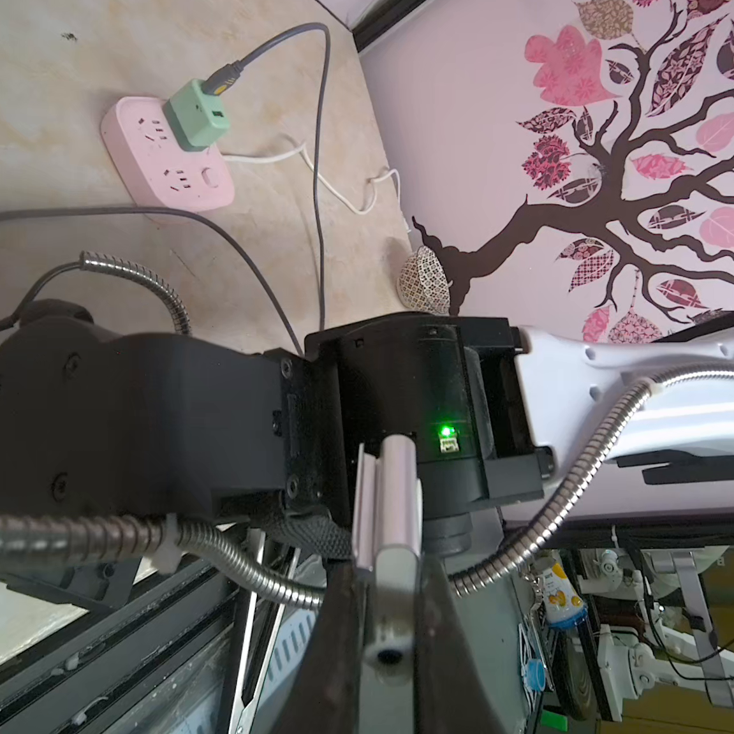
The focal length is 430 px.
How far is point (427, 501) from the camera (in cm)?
14.3
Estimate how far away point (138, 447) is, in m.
0.096
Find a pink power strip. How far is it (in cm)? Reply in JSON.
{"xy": [167, 176], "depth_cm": 36.3}
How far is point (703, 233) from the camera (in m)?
0.667
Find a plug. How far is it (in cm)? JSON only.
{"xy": [197, 115], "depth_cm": 36.5}
